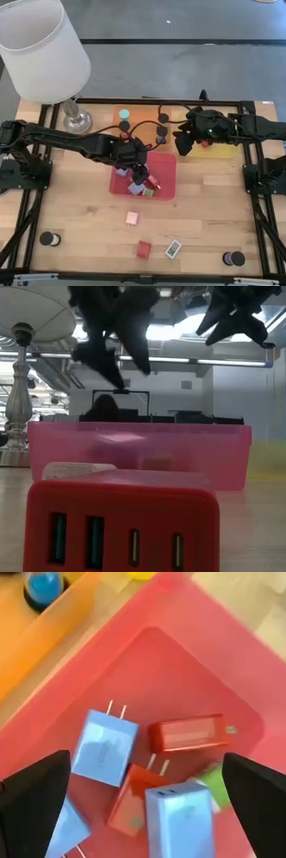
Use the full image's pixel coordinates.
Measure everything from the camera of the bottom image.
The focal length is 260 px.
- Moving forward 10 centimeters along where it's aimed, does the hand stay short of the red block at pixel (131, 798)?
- No
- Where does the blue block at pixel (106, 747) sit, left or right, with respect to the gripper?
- Left
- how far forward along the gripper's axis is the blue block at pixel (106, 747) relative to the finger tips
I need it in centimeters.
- 9.7 centimeters
